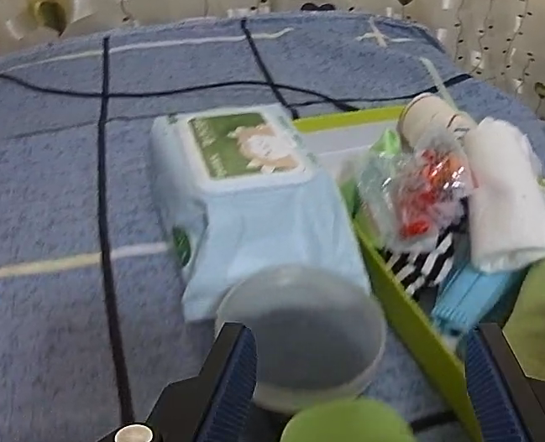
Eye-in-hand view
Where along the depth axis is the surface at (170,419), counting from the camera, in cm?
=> It's 8.7 centimeters away.
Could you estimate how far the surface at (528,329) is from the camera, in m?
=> The surface at (528,329) sits about 0.215 meters away.
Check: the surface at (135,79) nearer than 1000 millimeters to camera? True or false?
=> true
